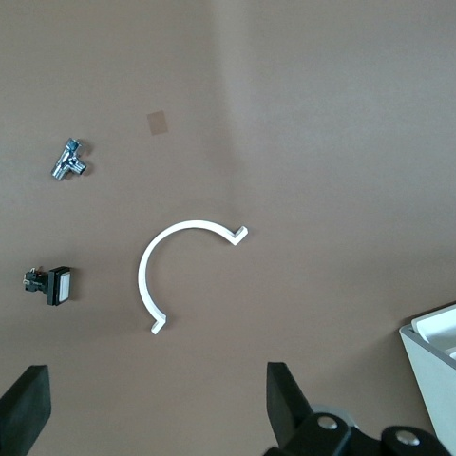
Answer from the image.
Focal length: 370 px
1. remaining fingertip advance to the white curved strip? A rough figure will do.
35 centimetres
2. which way to nudge the arm for the white curved strip, left or right
right
3. Is moving up or moving down in the wrist cam view what aims the gripper at the white curved strip?
up
